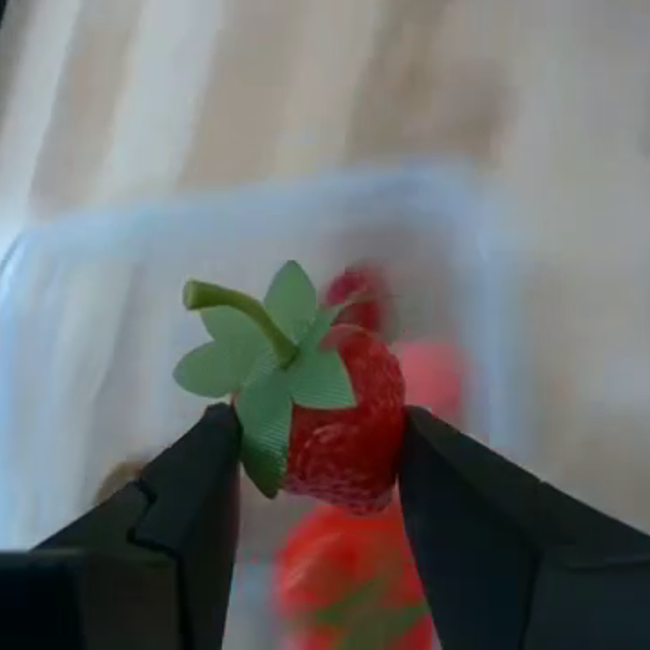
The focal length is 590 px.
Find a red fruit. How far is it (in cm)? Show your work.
Location: (343, 441)
Edges: (333, 502), (364, 331)
Size in the image = √((364 - 333)² + (502 - 331)²) = 174 px
True size ≈ 3.1 cm
Depth = focal length × true size / size in the image = 590 × 3.1 / 174 = 10.5 cm
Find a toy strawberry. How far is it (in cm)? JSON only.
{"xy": [304, 369], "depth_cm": 10.0}
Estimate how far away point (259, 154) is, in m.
0.256
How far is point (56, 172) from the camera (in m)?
0.299
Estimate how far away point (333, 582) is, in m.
0.175
